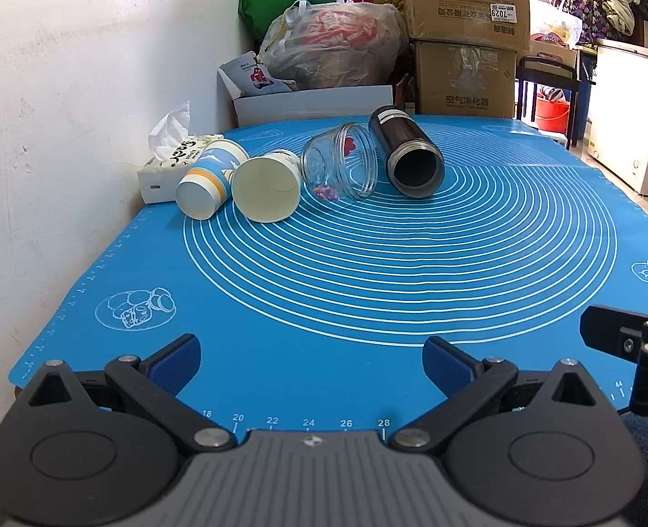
* **distance from camera to the white paper cup seen at x=268, y=185:** 0.315 meters.
* **black flask (x, y):** x=407, y=151
* **camera depth of the spot at pixel x=192, y=327:** 0.224 meters.
* **farther target (the spot at pixel x=572, y=377, the spot at pixel x=556, y=500):** The spot at pixel x=572, y=377.
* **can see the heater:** No.
